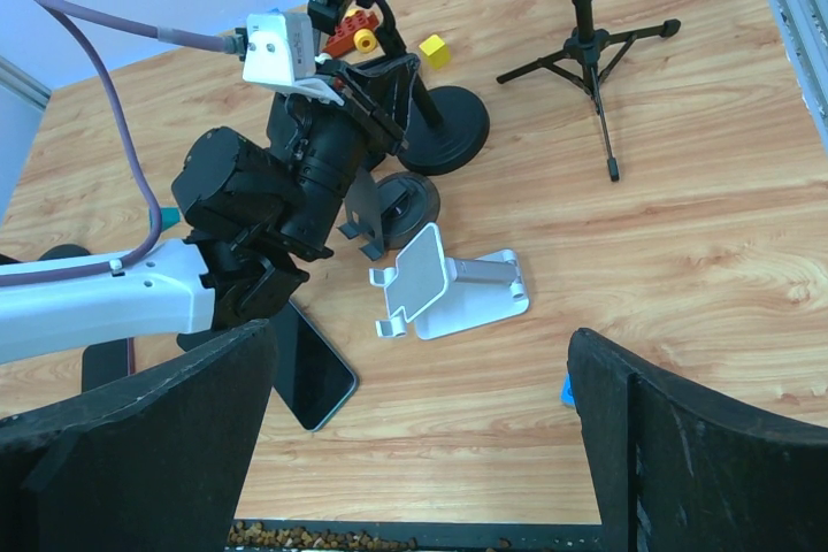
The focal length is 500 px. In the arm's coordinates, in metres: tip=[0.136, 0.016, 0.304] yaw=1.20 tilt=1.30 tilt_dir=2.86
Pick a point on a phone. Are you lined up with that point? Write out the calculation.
Phone: at (316, 382)
Where the gripper would land if lowered straight down: (543, 431)
Offset right in the image ≈ -0.215 m
Offset up in the image ≈ 0.051 m
Image right, in the arm's axes = (cos(yaw), sin(yaw)) = (cos(1.20), sin(1.20)) = (0.362, 0.932)
Image up, in the arm's axes = (-sin(yaw), cos(yaw)) = (-0.932, 0.362)
Move = offset right * image right + offset up * image up = -0.215 * (0.362, 0.932) + 0.051 * (-0.932, 0.362) = (-0.125, -0.182) m
Target = tip + move = (0.136, 0.016) + (-0.125, -0.182) = (0.011, -0.166) m
Distance to move = sqrt((-0.125)^2 + (-0.182)^2) = 0.221 m
Lined up (within 0.02 m)? 0.221 >= 0.02, so no
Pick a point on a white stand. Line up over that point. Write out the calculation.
White stand: at (489, 299)
Where the gripper would land if lowered straight down: (543, 431)
Offset right in the image ≈ -0.039 m
Offset up in the image ≈ 0.118 m
Image right, in the arm's axes = (cos(yaw), sin(yaw)) = (cos(1.20), sin(1.20)) = (0.362, 0.932)
Image up, in the arm's axes = (-sin(yaw), cos(yaw)) = (-0.932, 0.362)
Move = offset right * image right + offset up * image up = -0.039 * (0.362, 0.932) + 0.118 * (-0.932, 0.362) = (-0.124, 0.006) m
Target = tip + move = (0.136, 0.016) + (-0.124, 0.006) = (0.012, 0.022) m
Distance to move = sqrt((-0.124)^2 + 0.006^2) = 0.124 m
Lined up before moving (within 0.02 m)? 0.124 >= 0.02, so no
